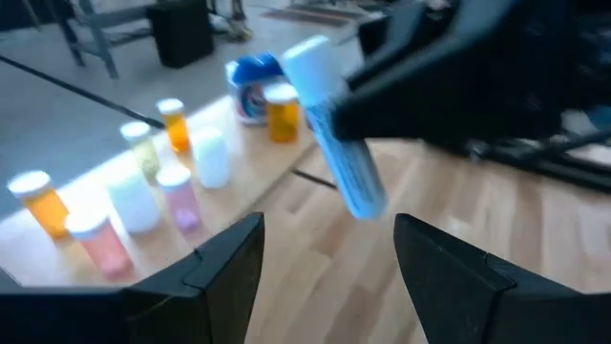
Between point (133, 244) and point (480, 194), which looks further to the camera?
point (480, 194)

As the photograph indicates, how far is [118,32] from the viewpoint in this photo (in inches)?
122.09

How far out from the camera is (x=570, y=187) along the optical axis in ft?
1.844

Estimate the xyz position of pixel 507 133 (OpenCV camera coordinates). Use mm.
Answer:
(66, -14, 101)

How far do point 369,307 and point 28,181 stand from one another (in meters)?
0.374

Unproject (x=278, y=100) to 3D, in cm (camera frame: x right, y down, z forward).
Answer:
(-3.5, -8.8, 37.0)

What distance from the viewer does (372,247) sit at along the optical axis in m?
0.456

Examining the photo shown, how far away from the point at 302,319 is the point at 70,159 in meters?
2.233

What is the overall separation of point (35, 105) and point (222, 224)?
10.283 feet

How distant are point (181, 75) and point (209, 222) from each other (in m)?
3.103

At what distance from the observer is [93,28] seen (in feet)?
8.969

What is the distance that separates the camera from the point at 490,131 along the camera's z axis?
102 mm

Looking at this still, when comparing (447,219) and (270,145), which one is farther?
(447,219)

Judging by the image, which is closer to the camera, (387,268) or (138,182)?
(138,182)

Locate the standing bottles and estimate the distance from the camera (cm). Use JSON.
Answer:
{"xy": [136, 201], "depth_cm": 26.7}

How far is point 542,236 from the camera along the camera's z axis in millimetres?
473

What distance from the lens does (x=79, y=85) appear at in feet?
9.257

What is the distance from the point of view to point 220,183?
34.1 cm
